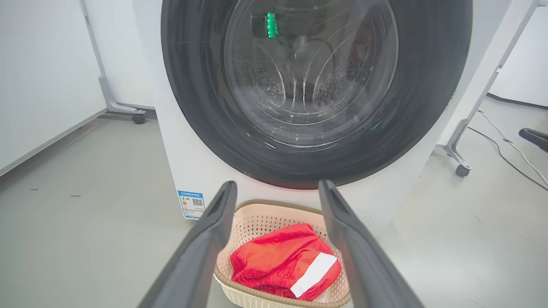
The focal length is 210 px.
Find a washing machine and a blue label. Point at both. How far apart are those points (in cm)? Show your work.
Washing machine: pixel (188, 170), depth ≈ 47.9 cm
Blue label: pixel (192, 204), depth ≈ 53.4 cm
Difference across the image ≈ 9.0 cm
Depth difference = 53.4 - 47.9 = 5.5 cm
Straight-line distance = √(difference across the image² + depth difference²) = √(9.0² + 5.5²) = 10.5 cm
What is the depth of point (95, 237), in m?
0.534
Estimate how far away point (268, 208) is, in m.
0.504
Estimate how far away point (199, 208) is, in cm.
54.2
